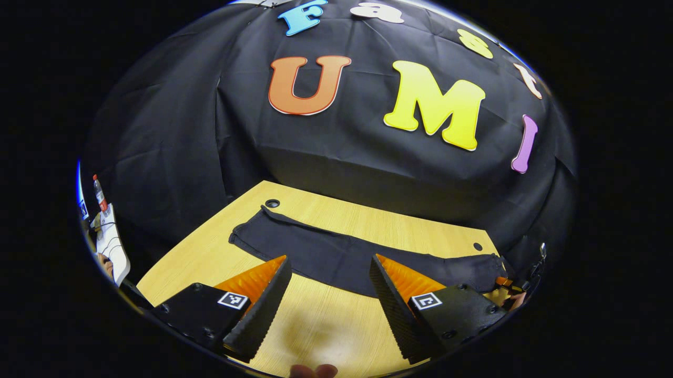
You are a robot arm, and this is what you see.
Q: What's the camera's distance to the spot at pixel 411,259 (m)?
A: approx. 0.406 m
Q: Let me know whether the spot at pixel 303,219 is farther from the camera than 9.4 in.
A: yes
